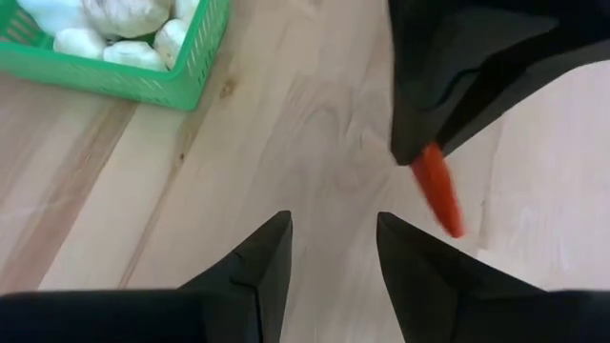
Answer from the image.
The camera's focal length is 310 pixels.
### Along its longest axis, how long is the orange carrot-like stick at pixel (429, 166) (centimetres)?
Probably 3.4 cm.

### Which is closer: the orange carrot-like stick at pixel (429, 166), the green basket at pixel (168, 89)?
I'd say the orange carrot-like stick.

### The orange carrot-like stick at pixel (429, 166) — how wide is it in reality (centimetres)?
Somewhere near 1.1 cm.

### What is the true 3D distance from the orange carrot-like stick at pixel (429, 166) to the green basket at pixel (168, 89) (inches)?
It comes to 5.6 in.

